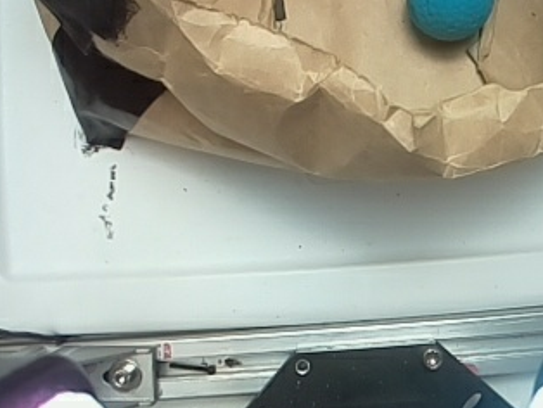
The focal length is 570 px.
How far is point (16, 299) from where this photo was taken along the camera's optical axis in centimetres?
28.7

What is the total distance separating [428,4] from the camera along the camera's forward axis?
0.842 ft

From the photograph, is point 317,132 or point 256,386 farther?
point 256,386

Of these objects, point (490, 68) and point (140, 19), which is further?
point (490, 68)

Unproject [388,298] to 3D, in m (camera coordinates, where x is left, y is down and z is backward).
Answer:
(-0.057, 0.047, -0.280)

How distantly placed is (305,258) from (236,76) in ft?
0.421

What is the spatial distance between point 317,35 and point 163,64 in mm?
122

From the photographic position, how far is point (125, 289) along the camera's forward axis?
28.5cm

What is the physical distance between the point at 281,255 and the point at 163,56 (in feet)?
0.420

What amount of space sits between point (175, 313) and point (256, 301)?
40 mm

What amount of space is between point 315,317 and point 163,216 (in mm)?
90

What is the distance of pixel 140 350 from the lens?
0.930 feet

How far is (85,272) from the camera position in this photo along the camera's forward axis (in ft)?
0.943

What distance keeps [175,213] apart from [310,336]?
0.295 feet

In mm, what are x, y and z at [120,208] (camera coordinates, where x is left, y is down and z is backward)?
(76, 2, -288)

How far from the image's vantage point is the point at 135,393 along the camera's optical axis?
11.07 inches

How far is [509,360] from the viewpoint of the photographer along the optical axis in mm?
276

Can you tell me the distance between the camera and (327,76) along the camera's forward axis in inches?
6.84

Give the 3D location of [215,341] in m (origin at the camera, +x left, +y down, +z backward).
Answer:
(0.028, 0.068, -0.284)

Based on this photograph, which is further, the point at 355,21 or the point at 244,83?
the point at 355,21

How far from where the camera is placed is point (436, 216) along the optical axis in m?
0.281
